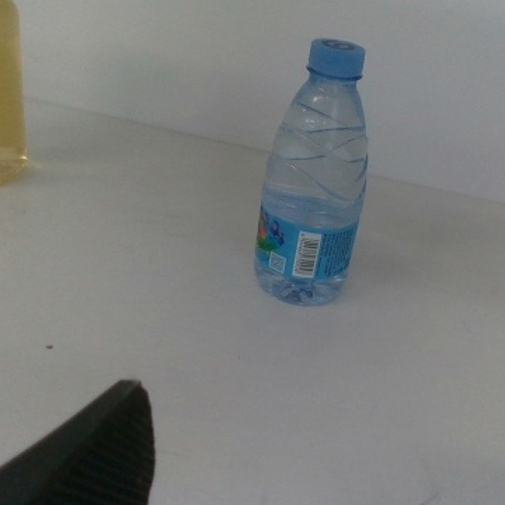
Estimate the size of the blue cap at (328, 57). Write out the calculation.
Actual size ≈ 2.9 cm
Endpoints: (310, 54), (362, 63)
Apparent size = √((362 − 310)² + (63 − 54)²) = 53 px
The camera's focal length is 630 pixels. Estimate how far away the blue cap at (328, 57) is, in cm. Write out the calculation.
Depth = focal length × actual size ÷ apparent size = 630 × 2.9 ÷ 53 = 34.5 cm
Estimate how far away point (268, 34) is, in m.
0.585
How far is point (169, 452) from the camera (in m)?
0.296
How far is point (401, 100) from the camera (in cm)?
59.9
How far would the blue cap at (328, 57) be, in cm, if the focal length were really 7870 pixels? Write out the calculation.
Depth = focal length × actual size ÷ apparent size = 7870 × 2.9 ÷ 53 = 430.6 cm
